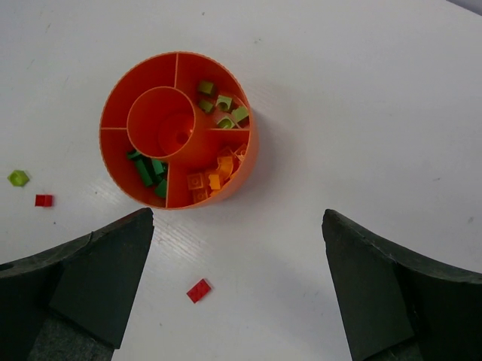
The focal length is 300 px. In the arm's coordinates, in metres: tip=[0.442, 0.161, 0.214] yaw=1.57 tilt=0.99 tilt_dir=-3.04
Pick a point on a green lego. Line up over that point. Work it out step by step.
Green lego: pixel (17, 178)
Going straight down, the gripper lands at: (270, 212)
Gap right in the image ≈ -0.338 m
Gap up in the image ≈ 0.043 m
Image right, in the arm's axes = (cos(yaw), sin(yaw)) = (cos(1.57), sin(1.57)) = (0.001, 1.000)
Image up, in the arm's axes = (-sin(yaw), cos(yaw)) = (-1.000, 0.001)
Move = gap right × image right + gap up × image up = -0.338 × (0.001, 1.000) + 0.043 × (-1.000, 0.001) = (-0.043, -0.338) m
Target = tip + move = (0.442, 0.161) + (-0.043, -0.338) = (0.399, -0.177) m
Distance to move = √((-0.043)² + (-0.338)²) = 0.341 m
Already lined up (within 0.02 m)? 0.341 ≥ 0.02, so no
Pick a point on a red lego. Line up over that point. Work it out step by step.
Red lego: pixel (201, 289)
Going straight down, the gripper lands at: (270, 212)
Gap right in the image ≈ -0.080 m
Gap up in the image ≈ -0.090 m
Image right, in the arm's axes = (cos(yaw), sin(yaw)) = (cos(1.57), sin(1.57)) = (0.001, 1.000)
Image up, in the arm's axes = (-sin(yaw), cos(yaw)) = (-1.000, 0.001)
Move = gap right × image right + gap up × image up = -0.080 × (0.001, 1.000) + (-0.090) × (-1.000, 0.001) = (0.090, -0.080) m
Target = tip + move = (0.442, 0.161) + (0.090, -0.080) = (0.532, 0.081) m
Distance to move = √(0.090² + (-0.080)²) = 0.120 m
Already lined up (within 0.02 m)? 0.120 ≥ 0.02, so no
